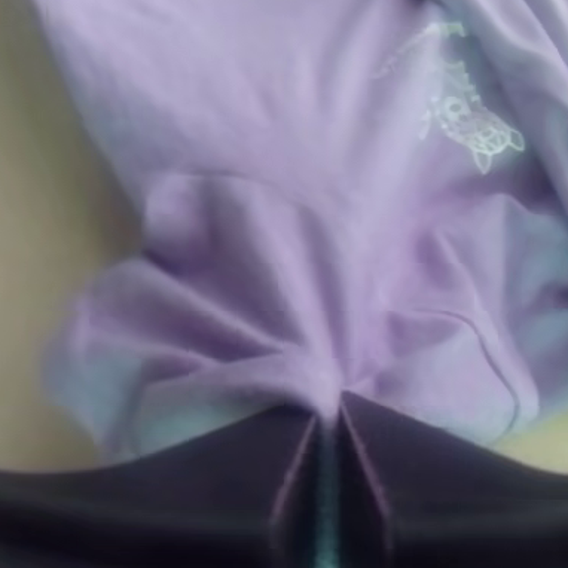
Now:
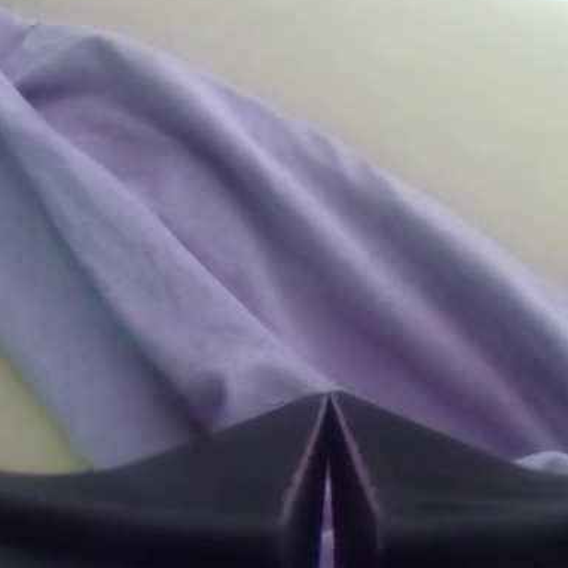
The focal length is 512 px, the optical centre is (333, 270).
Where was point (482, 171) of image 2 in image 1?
out of view
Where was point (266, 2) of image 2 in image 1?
out of view
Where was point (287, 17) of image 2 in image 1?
out of view
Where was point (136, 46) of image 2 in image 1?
out of view
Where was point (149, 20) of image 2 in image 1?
out of view
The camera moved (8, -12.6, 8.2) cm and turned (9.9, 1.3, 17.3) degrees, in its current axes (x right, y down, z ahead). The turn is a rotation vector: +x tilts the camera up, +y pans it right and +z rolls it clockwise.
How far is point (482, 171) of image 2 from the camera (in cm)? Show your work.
Match in image 1: out of view, so can't triangulate
Estimated depth ≈ 21.1 cm
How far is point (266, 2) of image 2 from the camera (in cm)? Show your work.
Match in image 1: out of view, so can't triangulate
Estimated depth ≈ 28.2 cm
